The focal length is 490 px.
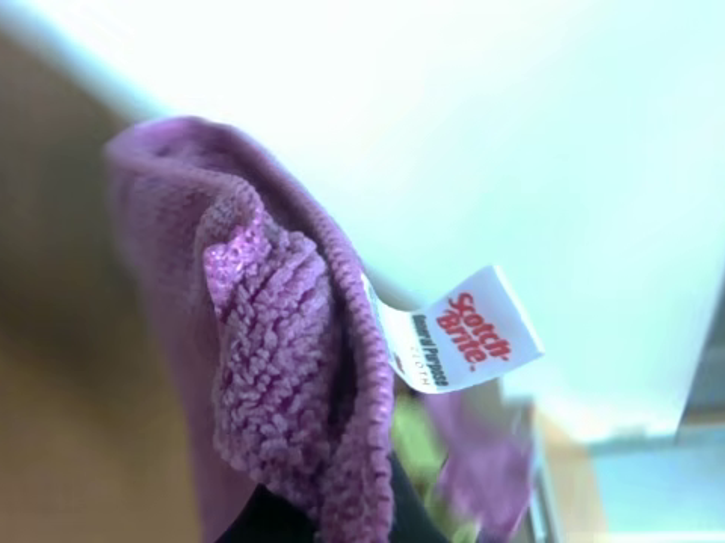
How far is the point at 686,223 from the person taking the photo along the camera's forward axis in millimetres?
541

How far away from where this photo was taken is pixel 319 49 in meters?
0.298

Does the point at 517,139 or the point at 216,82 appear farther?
the point at 517,139

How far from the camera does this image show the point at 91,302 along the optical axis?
0.218 metres

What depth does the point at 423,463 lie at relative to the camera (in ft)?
1.611

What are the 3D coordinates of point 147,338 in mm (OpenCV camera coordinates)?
(-109, 34, 242)

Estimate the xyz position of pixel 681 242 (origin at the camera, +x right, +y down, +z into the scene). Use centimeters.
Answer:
(36.2, -3.3, 57.8)

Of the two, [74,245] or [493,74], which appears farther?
[493,74]

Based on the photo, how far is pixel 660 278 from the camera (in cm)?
65.9

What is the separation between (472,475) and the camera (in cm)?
48.4

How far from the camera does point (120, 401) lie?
0.716 ft

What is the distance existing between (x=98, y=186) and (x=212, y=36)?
0.113 m

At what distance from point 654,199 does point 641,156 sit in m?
0.083

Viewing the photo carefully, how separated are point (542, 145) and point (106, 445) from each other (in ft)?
1.206

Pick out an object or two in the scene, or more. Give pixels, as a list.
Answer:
- tag (472, 328)

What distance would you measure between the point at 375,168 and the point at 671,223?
34.5cm

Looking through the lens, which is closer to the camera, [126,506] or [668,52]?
[126,506]

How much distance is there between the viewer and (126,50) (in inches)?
10.96
